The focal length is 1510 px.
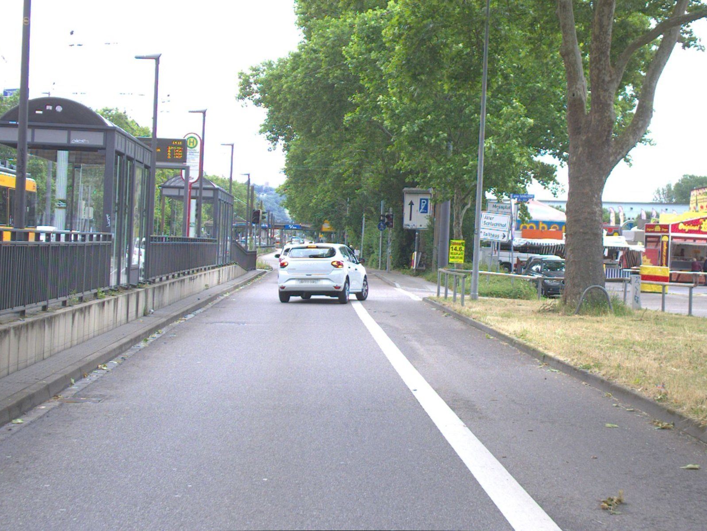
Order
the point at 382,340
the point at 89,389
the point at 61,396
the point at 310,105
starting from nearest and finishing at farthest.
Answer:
the point at 61,396 → the point at 89,389 → the point at 382,340 → the point at 310,105

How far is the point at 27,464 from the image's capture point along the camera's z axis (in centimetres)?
1008

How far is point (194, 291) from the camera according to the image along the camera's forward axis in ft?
114

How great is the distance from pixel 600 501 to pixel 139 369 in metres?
9.50

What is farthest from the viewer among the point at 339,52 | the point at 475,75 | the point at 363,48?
the point at 339,52

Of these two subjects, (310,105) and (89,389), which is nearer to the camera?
(89,389)

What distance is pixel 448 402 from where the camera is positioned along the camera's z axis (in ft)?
47.8

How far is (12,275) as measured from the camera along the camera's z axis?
1503 centimetres

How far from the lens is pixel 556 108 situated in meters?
58.8

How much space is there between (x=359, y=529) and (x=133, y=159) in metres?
17.2

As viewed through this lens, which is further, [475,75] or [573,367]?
[475,75]

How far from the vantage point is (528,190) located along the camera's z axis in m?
57.2

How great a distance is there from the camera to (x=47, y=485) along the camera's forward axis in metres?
9.29

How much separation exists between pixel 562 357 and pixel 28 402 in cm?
853

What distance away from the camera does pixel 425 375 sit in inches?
686

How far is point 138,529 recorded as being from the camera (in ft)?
25.8

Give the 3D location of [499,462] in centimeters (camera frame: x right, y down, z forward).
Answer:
(102, 137, 1064)

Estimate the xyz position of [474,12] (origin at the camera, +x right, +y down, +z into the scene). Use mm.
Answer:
(3163, -6544, 39515)

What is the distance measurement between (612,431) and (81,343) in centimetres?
828

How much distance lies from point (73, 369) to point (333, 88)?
188 feet

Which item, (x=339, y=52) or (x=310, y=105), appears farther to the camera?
(x=310, y=105)

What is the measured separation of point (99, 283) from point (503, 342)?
646 centimetres

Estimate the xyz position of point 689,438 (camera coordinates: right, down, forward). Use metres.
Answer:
(2.69, 1.38, 12.16)
